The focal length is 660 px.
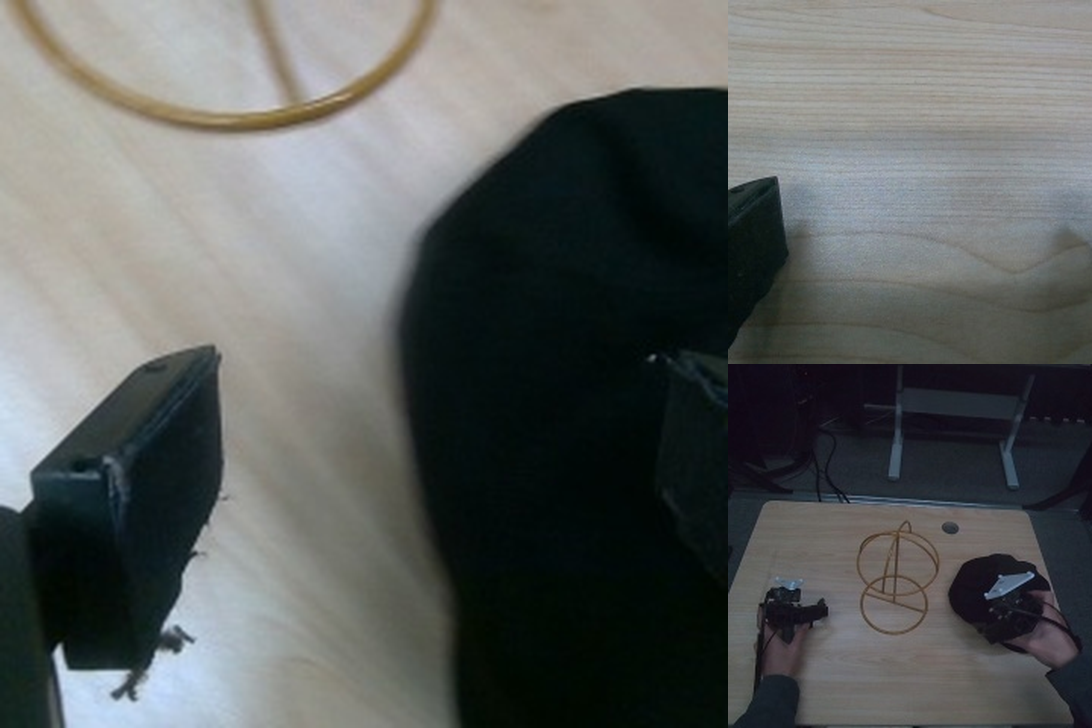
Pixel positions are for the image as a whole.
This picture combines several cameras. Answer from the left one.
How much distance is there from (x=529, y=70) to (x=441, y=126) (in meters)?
0.04

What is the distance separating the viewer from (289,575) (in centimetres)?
20.4

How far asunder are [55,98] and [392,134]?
116 mm

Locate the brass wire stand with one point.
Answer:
(238, 123)

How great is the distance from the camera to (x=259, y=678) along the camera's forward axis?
0.647 ft

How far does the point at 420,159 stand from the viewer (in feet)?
0.77

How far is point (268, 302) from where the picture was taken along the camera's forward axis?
220 mm

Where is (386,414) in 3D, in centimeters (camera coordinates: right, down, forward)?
(0.8, 1.6, 21.7)

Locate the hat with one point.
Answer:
(705,274)

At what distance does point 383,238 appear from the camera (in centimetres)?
22.9

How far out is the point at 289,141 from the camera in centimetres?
23.1

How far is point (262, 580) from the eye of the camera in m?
0.20

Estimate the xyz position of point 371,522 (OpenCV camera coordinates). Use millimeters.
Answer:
(3, 51, 210)

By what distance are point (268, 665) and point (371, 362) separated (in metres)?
0.10

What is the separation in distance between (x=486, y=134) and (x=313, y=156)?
64mm

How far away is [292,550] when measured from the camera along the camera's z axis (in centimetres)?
20.6
